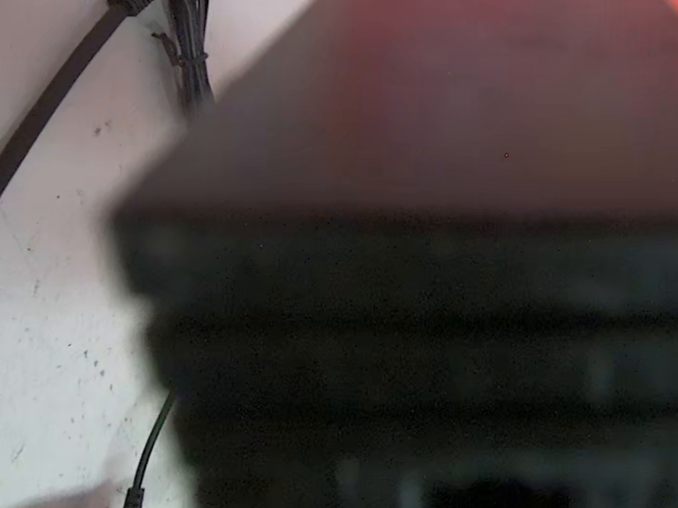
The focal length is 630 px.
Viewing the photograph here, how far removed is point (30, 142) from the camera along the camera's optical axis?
0.234m

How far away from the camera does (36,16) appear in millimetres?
235

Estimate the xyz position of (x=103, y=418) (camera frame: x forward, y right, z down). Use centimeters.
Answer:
(28.0, -8.4, 5.4)

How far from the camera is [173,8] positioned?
275 millimetres

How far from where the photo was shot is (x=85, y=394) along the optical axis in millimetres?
271

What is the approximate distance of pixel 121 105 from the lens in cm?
27.1

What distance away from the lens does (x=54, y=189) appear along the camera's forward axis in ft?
0.821

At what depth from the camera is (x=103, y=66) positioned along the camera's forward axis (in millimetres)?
261

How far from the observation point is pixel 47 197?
0.813 feet

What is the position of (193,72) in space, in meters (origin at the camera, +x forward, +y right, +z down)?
(0.284, -0.060, -0.074)

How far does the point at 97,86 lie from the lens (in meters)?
0.260
